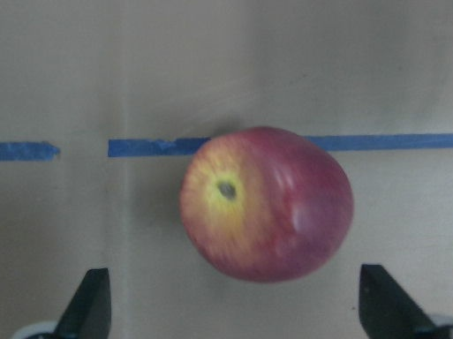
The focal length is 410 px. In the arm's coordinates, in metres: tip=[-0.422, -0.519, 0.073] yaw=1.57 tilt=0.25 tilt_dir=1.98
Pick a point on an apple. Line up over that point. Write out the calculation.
Apple: pixel (267, 197)
Spot straight below the gripper: (208, 246)
Error right in the picture ≈ 0.024 m
Error up in the picture ≈ 0.026 m
Picture right, in the arm's axes = (cos(yaw), sin(yaw)) = (cos(1.57), sin(1.57)) = (0.001, 1.000)
Picture up, in the arm's axes = (-sin(yaw), cos(yaw)) = (-1.000, 0.001)
Move = error right · picture right + error up · picture up = 0.024 · (0.001, 1.000) + 0.026 · (-1.000, 0.001) = (-0.026, 0.024) m
Target = tip + move = (-0.422, -0.519) + (-0.026, 0.024) = (-0.448, -0.495) m
Distance to move = √((-0.026)² + 0.024²) = 0.035 m
Lined up before the move (within 0.02 m)? 0.035 ≥ 0.02, so no
